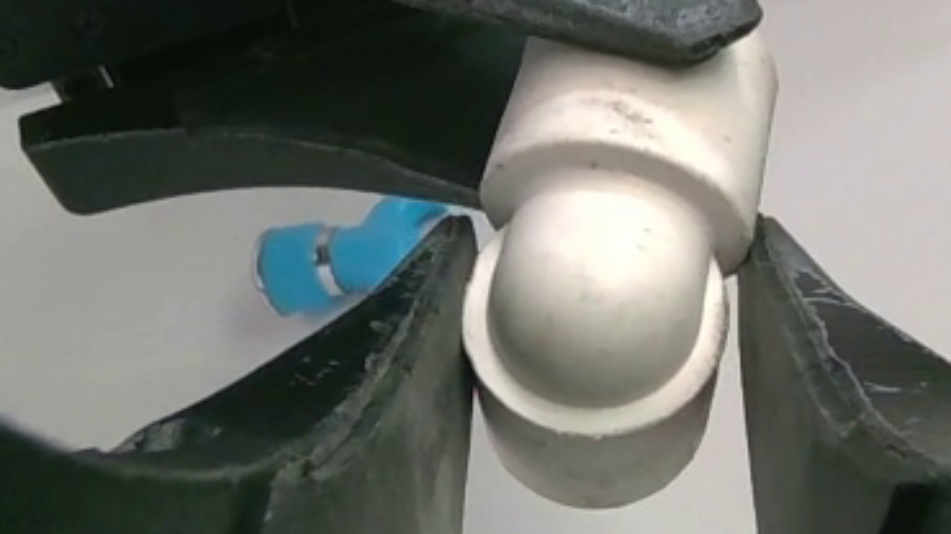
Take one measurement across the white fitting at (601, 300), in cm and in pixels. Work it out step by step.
Physical size ≈ 5.6 cm
Endpoints: (568, 504), (641, 66)
Apparent size = √((641 - 568)² + (504 - 66)²) = 444 px
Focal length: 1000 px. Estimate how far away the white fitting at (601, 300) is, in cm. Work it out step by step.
Distance from the camera = focal length · physical size / apparent size = 1000 · 5.6 / 444 = 12.6 cm
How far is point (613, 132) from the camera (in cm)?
12.0
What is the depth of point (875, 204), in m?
0.375
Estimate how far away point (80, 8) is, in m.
0.166
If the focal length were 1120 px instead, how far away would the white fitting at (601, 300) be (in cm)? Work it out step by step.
Distance from the camera = focal length · physical size / apparent size = 1120 · 5.6 / 444 = 14.1 cm
